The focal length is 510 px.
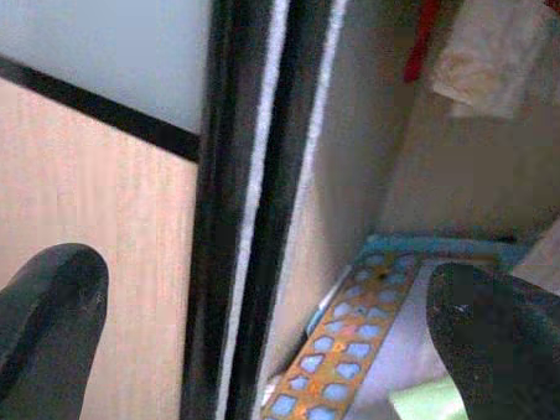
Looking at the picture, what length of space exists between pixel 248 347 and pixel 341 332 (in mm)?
331

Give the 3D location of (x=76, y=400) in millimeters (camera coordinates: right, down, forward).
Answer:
(-34, 32, 80)

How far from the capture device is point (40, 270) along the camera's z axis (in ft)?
0.258

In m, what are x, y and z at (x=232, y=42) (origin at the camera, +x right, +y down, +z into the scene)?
(-0.027, -0.092, 0.283)

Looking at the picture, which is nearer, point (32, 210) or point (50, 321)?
point (50, 321)

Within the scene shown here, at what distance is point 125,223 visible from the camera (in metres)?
0.407

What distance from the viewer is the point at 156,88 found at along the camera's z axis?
1.132 feet

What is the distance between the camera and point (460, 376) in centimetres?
9.2

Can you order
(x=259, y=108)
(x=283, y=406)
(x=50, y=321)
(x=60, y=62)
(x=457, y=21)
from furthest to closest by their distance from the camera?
(x=283, y=406) > (x=457, y=21) > (x=60, y=62) > (x=259, y=108) > (x=50, y=321)

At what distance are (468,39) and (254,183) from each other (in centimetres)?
30.1

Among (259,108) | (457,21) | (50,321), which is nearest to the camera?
(50,321)

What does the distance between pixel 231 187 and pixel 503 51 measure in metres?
0.326

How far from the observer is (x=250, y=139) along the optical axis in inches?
12.05

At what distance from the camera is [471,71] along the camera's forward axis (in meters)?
0.513

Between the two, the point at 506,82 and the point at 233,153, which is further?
the point at 506,82

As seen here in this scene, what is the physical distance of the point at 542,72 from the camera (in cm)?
60.6

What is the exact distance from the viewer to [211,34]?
0.285m

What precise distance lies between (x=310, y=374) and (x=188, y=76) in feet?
1.543

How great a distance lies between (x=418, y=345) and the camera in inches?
26.28

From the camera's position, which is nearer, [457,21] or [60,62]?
[60,62]

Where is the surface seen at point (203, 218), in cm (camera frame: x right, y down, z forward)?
(-5.3, 0.6, 34.5)

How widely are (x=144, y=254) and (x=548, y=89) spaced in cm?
50.2

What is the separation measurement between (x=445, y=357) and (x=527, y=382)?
0.092ft
